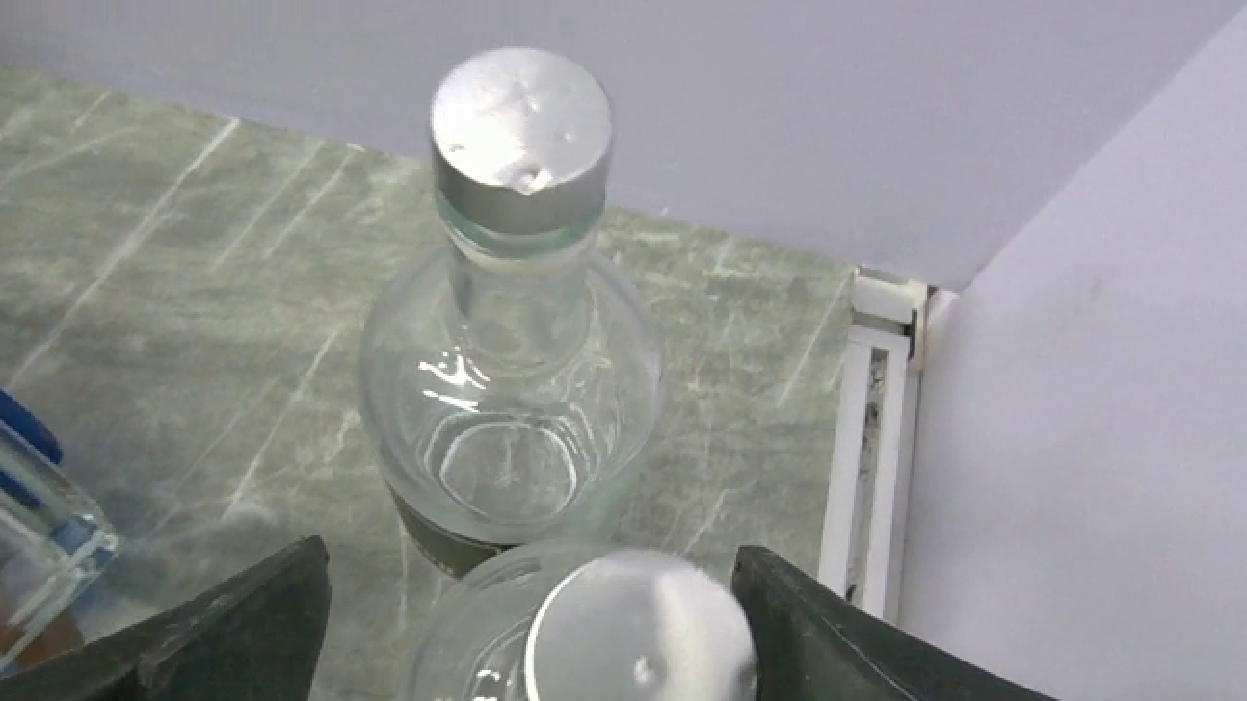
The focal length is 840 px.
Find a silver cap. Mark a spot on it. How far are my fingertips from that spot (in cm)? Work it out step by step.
Where the fingertips would meet: pixel (526, 563), depth ~ 14.9 cm
Silver cap: pixel (523, 106), depth ~ 14.7 cm
Forward = object depth - fingertip depth = 14.7 - 14.9 = -0.2 cm
Right of the fingertips ~ -0.1 cm
Down from the fingertips ~ -8.0 cm
Distance = sqrt(forward**2 + right**2 + down**2) = sqrt((-0.2)**2 + (-0.1)**2 + (-8.0)**2) = 8.0 cm
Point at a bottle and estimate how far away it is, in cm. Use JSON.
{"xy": [511, 355], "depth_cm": 21.2}
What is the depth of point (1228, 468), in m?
0.226
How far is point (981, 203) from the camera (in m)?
0.369
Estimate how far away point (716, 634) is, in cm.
11.8
